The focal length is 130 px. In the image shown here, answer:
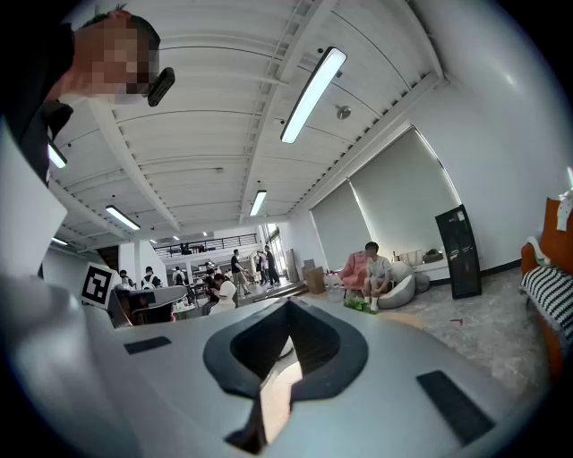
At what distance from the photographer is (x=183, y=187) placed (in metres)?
2.16

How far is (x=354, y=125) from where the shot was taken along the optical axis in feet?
6.04

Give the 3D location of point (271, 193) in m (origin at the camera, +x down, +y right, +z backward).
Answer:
(-0.979, -0.436, -3.438)

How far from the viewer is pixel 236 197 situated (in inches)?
122.24

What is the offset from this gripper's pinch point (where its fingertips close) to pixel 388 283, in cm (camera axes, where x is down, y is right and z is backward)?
(71.8, 148.2, -156.4)

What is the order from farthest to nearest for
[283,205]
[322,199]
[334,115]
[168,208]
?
[283,205]
[322,199]
[168,208]
[334,115]

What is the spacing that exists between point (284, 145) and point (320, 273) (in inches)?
126.79

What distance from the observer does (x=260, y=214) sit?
4.50 metres

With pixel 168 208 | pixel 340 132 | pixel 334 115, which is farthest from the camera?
pixel 168 208

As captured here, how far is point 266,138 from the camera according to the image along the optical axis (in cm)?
161.1

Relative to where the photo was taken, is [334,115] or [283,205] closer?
[334,115]

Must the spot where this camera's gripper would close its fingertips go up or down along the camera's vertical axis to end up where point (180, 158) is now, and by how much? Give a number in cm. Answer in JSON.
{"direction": "up", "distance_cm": 114.1}

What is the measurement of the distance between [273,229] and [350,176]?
3424mm

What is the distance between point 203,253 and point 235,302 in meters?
3.18

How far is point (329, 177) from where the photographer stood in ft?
10.06

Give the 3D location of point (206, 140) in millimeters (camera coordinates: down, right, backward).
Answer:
(-1246, -1130, -1492)

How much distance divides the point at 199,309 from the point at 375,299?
159.91 inches

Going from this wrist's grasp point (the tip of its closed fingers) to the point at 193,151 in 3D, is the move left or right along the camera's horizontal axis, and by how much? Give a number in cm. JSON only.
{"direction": "left", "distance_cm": 137.0}

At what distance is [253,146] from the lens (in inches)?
70.85

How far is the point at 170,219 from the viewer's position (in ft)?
8.97

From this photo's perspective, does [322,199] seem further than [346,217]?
Yes

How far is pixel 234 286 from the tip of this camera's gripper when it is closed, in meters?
2.83

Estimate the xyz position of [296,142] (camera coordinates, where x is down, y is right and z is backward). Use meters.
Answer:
(-1.481, 0.139, -2.024)

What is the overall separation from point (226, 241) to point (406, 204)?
17.953ft

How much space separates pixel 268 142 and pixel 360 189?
2.11 meters

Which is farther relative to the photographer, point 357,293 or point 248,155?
point 357,293

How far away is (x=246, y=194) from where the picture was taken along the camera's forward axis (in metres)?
2.84
